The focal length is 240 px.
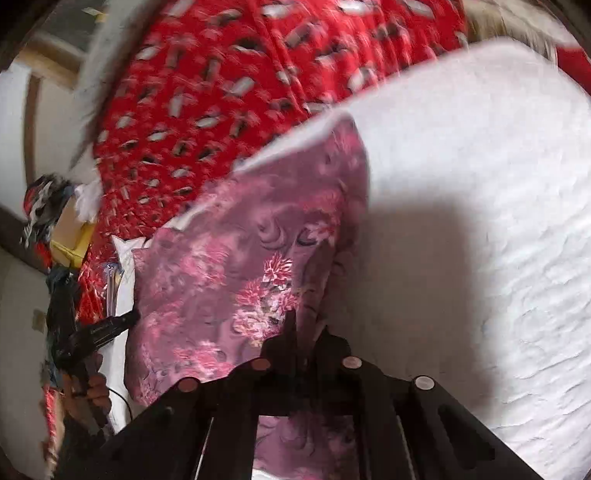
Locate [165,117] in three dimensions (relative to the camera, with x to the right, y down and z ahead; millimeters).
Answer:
(-215, -205, 309)

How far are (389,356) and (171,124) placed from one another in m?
0.423

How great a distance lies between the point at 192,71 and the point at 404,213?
0.331 meters

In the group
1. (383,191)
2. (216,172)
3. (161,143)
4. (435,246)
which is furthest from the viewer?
(216,172)

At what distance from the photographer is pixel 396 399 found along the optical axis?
0.061 meters

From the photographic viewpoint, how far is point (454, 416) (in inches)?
1.71

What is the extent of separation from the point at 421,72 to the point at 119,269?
974 mm

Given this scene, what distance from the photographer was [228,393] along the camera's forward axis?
0.195ft

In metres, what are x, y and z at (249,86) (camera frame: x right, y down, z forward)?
(-0.066, -0.219, 0.281)

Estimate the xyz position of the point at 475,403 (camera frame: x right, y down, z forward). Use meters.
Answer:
(0.084, 0.075, 0.066)

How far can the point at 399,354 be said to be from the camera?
0.104m

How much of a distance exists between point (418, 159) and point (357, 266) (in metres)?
0.089

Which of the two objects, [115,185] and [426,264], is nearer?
[426,264]

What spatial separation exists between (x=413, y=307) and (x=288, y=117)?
0.320 meters

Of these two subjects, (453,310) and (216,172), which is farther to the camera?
(216,172)

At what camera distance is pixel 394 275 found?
125mm

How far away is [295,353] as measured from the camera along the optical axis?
0.281 feet

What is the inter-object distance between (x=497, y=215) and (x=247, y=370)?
143 mm

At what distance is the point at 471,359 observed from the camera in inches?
3.10

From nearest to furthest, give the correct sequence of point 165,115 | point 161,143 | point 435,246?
point 435,246 → point 165,115 → point 161,143

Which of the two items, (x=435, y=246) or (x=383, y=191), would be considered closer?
(x=435, y=246)

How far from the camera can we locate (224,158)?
397 millimetres

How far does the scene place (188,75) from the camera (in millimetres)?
253
